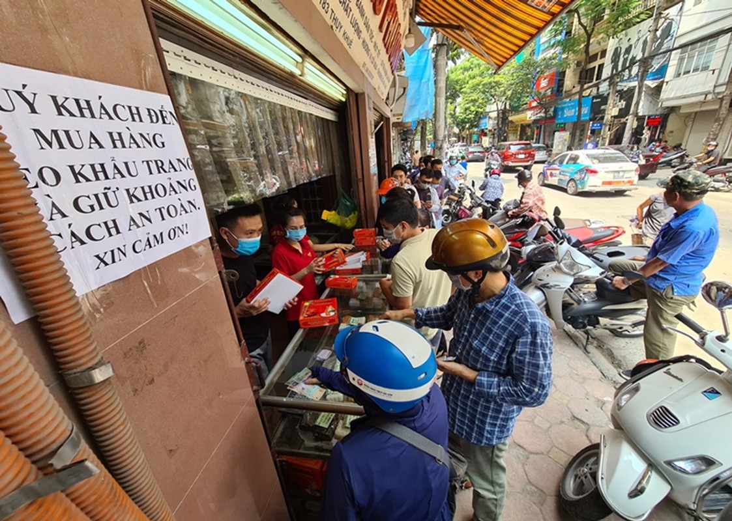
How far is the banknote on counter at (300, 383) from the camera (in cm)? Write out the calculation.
Edge pixels: (296, 373), (318, 400)
Actual size: about 22.5 cm
Size in the image = sqrt((318 - 296)^2 + (400 - 373)^2) = 35 px
Focal length: about 300 px
Depth = focal length * actual size / size in the image = 300 * 22.5 / 35 = 192.9 cm
